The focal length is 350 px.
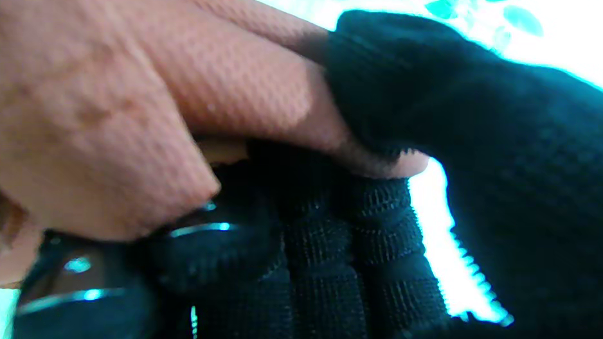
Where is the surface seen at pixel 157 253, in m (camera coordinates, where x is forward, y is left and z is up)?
(0.068, 0.027, -0.016)

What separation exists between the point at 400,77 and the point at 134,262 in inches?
2.53

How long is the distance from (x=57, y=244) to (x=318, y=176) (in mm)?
59

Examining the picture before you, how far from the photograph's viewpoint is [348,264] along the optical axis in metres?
0.100

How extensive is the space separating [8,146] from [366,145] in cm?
7.1

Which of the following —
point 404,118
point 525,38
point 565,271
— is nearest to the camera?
point 565,271

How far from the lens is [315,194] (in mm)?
96

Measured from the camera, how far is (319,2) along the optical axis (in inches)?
31.84

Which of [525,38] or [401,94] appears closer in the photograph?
[401,94]

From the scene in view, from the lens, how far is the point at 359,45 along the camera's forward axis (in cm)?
7.6

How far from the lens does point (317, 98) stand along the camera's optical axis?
7.8cm

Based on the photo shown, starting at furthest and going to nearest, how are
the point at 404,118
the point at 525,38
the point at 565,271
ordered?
the point at 525,38 → the point at 404,118 → the point at 565,271

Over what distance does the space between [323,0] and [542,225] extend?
877 mm

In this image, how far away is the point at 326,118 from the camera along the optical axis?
8.0cm

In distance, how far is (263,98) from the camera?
2.89 inches

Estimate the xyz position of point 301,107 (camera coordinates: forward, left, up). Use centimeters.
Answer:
(7.7, 0.0, 1.4)

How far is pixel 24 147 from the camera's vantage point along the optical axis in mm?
64

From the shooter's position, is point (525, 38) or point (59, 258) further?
point (525, 38)

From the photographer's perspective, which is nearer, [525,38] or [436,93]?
[436,93]

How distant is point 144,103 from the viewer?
0.063 metres

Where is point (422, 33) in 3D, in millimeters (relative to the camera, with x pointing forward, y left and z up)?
(72, -25, 29)
